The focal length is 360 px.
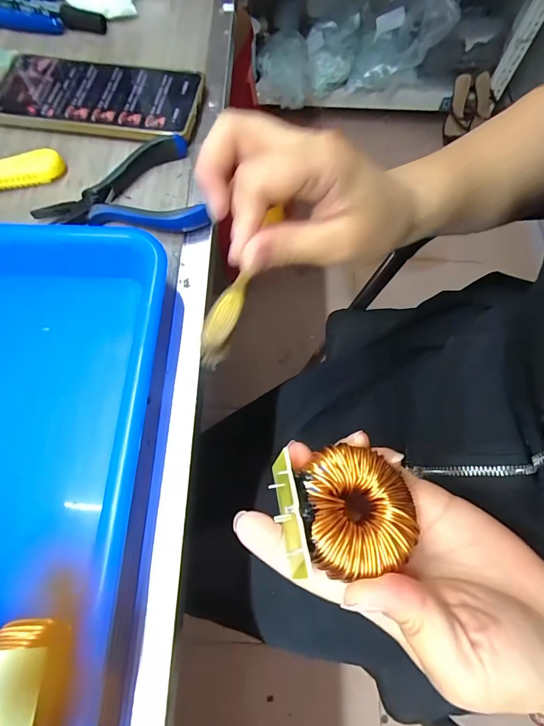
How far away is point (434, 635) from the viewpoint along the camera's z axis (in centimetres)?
13.1

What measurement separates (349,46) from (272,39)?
263 millimetres

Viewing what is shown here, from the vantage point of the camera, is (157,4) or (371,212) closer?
(371,212)

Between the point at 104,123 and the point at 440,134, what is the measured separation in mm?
1382

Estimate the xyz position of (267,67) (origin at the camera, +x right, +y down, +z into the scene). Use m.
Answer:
(-0.015, -1.021, 1.236)

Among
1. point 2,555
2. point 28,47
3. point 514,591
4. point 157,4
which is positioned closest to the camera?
point 514,591

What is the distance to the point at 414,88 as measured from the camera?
1.19 m

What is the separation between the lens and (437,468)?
24.6cm

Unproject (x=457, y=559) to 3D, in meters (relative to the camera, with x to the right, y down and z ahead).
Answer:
(0.085, 0.090, 0.162)

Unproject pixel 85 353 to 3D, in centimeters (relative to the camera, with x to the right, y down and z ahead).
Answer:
(-12.6, -0.6, 23.8)

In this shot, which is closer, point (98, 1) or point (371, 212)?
point (371, 212)

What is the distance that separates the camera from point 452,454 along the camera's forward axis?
0.801ft

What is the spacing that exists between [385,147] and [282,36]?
1.700ft

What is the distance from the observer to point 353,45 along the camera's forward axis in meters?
1.21

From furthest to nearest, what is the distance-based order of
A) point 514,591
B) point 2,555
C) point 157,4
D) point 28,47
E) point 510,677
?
point 157,4 > point 28,47 > point 2,555 > point 514,591 > point 510,677

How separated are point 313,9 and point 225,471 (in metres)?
1.52

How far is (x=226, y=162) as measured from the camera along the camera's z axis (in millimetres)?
166

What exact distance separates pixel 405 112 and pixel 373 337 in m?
1.34

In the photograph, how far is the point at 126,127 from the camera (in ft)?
0.89

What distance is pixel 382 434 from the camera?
0.28 meters

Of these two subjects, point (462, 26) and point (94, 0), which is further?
point (462, 26)

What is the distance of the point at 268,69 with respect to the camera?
124.5cm

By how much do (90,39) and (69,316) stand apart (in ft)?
0.93
